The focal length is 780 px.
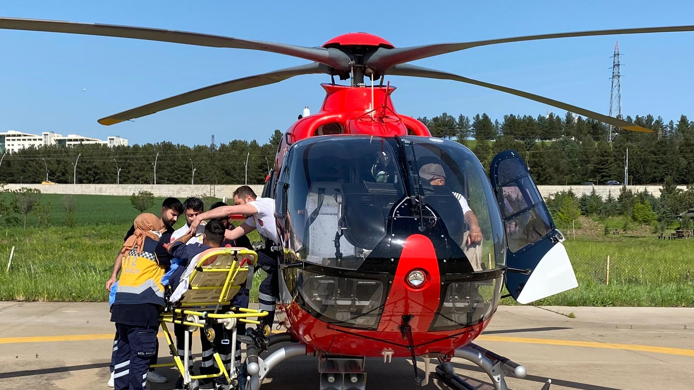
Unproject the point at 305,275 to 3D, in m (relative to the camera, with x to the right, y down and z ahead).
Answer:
(-0.30, 0.58, 5.63)

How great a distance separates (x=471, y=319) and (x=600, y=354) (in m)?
5.18

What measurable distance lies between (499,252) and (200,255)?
2424 mm

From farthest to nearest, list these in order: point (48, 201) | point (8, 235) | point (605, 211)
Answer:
point (605, 211) → point (48, 201) → point (8, 235)

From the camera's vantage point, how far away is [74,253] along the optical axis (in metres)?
25.1

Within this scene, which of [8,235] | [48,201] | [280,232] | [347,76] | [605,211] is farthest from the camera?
[605,211]

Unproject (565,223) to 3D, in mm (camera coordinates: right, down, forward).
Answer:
(15191, 2004, 55189)

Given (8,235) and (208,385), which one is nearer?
(208,385)

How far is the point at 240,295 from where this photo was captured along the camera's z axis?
736cm

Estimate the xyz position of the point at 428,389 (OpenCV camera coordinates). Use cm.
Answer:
(82, 196, 784)

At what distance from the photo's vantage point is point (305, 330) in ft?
19.3

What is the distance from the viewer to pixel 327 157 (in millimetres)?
6112

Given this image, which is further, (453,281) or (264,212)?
(264,212)

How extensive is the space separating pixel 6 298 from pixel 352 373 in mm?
10758

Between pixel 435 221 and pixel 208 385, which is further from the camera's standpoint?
pixel 208 385

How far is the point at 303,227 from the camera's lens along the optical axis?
5.78m

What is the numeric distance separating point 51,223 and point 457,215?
49.1 metres

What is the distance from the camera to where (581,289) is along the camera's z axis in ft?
55.1

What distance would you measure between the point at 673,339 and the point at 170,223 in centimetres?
788

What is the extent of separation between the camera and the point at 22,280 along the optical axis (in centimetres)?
1570

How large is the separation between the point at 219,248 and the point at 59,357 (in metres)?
3.45

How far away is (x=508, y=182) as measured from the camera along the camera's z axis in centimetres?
702

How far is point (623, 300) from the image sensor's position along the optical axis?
16077 millimetres
